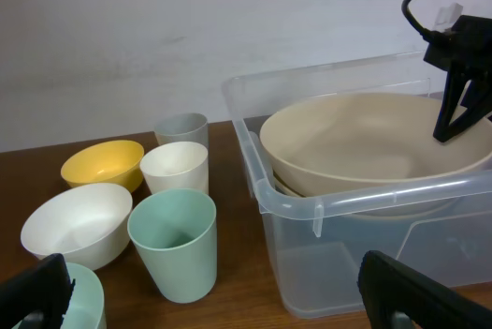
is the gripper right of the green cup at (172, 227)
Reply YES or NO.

YES

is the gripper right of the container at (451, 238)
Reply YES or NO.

NO

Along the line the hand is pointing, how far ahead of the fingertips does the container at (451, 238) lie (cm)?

About 8.9 cm, forward only.

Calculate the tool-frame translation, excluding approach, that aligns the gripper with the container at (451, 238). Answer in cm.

Go 15.7 cm to the right and 6.4 cm down.

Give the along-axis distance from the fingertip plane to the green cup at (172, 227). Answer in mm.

167 mm more.

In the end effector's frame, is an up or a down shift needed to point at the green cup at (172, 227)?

It's down.

